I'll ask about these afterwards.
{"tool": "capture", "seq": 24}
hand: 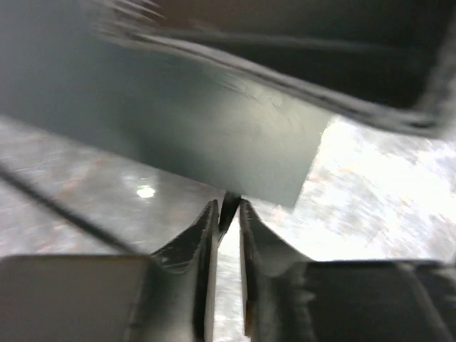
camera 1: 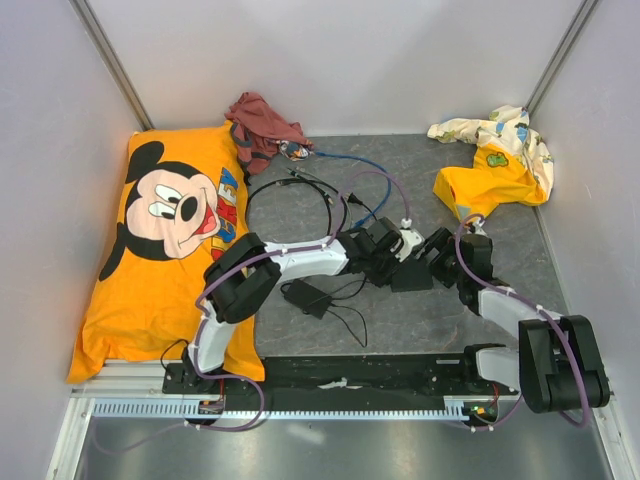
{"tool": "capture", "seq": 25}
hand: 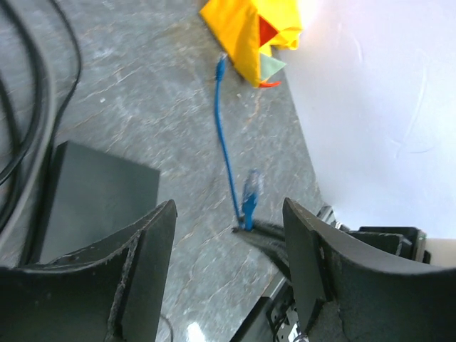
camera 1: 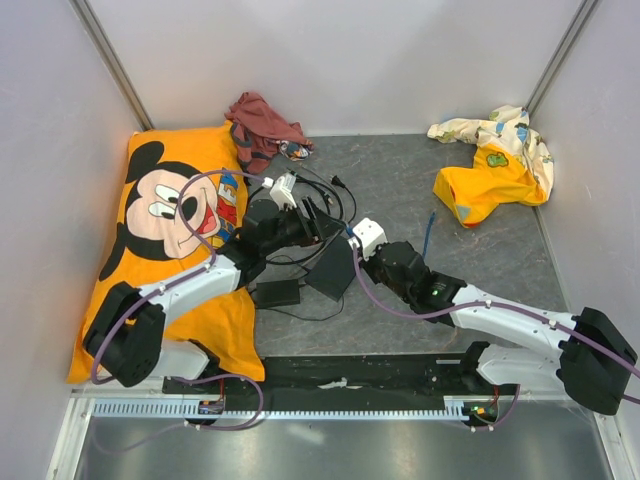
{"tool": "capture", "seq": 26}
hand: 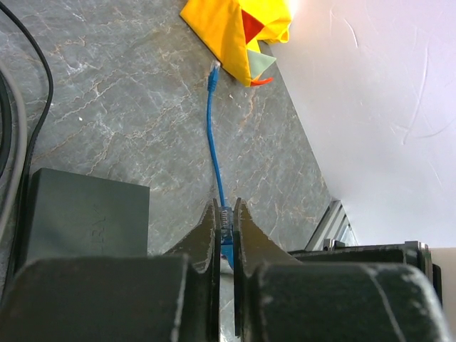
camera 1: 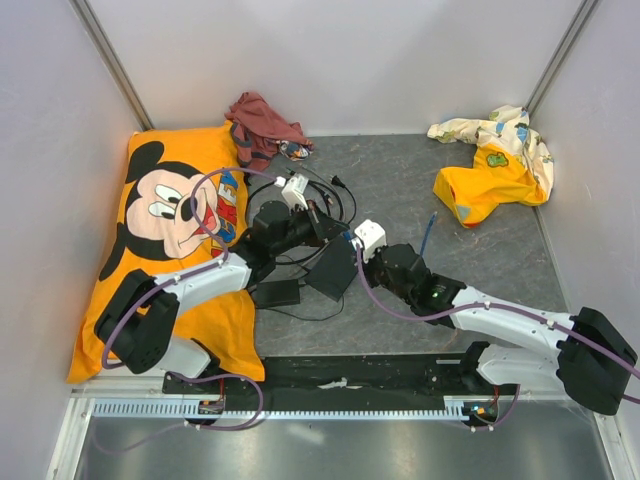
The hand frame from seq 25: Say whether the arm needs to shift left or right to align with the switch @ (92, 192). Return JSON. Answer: {"answer": "left"}
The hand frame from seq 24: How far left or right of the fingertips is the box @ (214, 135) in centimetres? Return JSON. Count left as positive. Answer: {"left_cm": 0.8}
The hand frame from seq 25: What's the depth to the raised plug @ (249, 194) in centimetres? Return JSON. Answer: {"answer_cm": 17.7}
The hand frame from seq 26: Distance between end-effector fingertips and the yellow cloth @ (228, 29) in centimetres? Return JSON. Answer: {"answer_cm": 35.4}
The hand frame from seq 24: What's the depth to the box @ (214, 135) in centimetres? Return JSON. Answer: {"answer_cm": 14.6}
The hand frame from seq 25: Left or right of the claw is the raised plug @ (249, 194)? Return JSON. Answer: {"answer": "right"}
